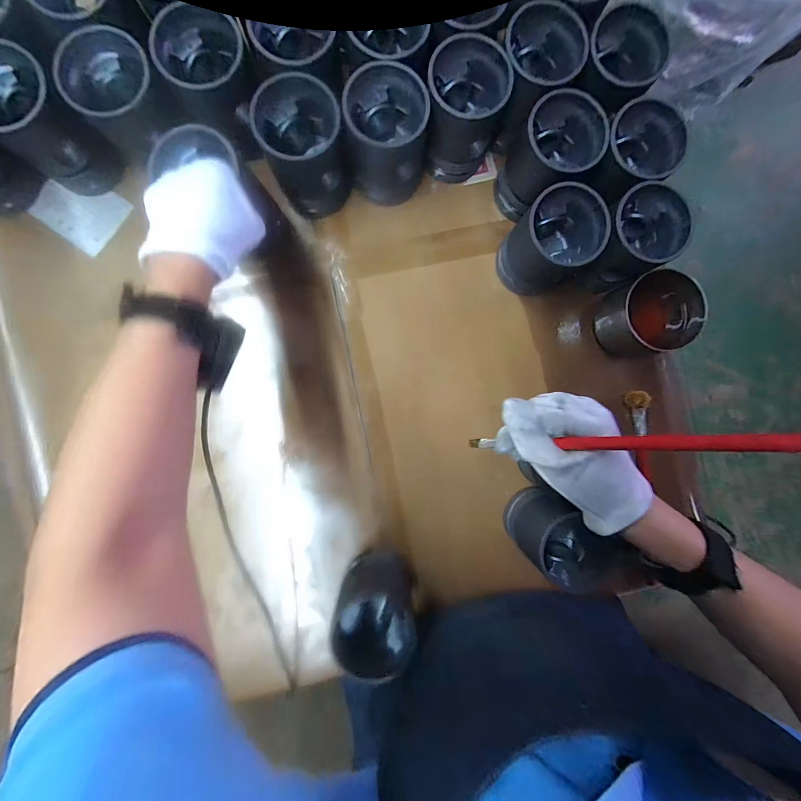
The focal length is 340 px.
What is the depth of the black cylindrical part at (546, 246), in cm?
42.5
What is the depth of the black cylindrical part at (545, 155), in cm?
42.6
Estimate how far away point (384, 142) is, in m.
0.369
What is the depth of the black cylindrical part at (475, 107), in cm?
41.5
